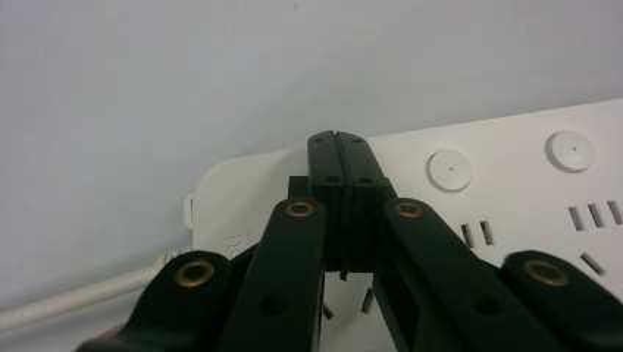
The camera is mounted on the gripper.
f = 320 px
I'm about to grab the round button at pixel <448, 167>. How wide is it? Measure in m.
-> 0.014 m
